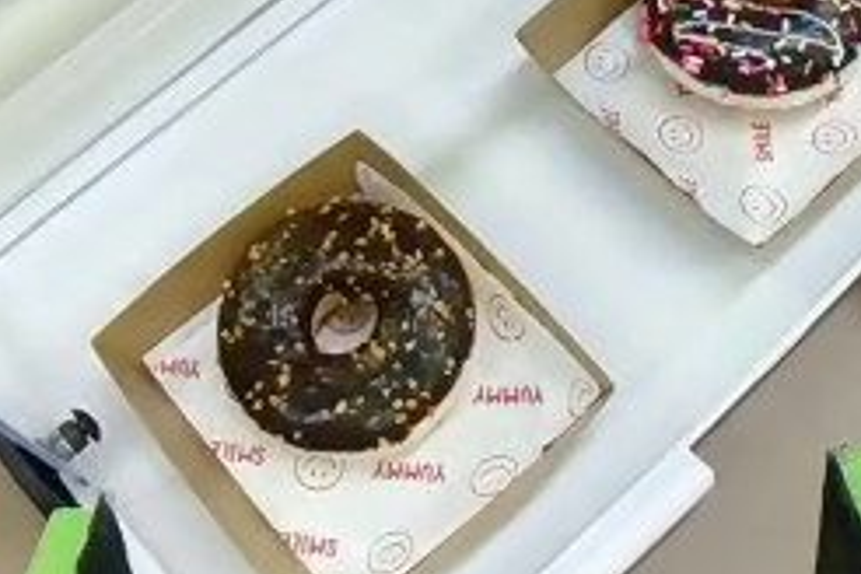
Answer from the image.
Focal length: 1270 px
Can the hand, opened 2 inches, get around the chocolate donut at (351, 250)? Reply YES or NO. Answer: NO
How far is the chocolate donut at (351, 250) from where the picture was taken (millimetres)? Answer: It's roughly 442 millimetres from the lens.
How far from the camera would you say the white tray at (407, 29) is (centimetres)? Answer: Maybe 53.1 centimetres.
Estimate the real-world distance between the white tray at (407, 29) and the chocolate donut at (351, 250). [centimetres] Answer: About 12.3 centimetres.
